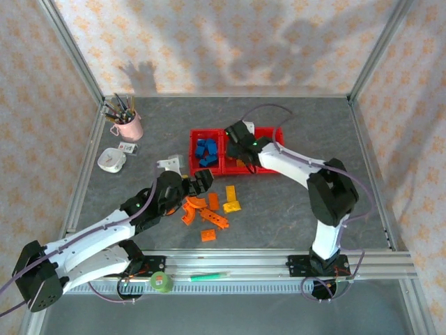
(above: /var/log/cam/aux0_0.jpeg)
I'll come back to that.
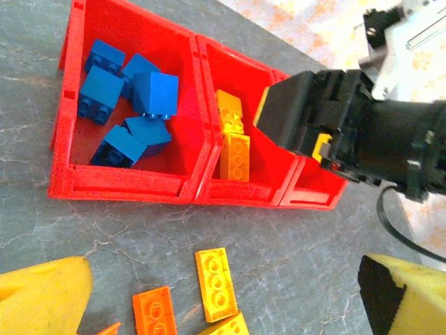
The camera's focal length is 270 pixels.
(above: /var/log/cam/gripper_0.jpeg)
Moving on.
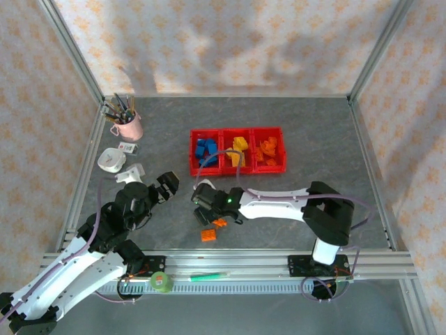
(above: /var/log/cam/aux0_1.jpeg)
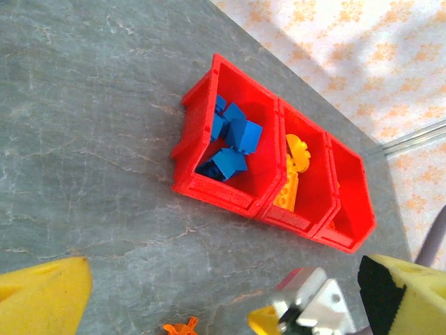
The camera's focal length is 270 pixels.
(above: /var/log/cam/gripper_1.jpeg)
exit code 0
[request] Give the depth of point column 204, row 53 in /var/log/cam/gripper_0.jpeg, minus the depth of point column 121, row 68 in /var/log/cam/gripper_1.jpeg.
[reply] -2.3 inches
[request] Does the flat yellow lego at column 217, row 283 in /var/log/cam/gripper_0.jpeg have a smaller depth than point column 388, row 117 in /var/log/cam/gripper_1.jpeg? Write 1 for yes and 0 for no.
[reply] 1
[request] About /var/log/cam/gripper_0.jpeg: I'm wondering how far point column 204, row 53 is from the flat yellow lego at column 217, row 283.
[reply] about 9.3 inches
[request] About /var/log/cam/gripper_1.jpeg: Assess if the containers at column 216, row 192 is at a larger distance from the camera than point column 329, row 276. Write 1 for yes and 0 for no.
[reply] 0
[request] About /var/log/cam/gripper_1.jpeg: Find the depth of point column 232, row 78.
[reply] about 14.8 inches
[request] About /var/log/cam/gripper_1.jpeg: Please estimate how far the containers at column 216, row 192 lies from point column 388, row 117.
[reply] about 28.3 inches
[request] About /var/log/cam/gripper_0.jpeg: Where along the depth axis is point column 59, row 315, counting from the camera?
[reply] about 3.2 inches
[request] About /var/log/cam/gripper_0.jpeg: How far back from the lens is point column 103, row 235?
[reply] about 9.3 inches
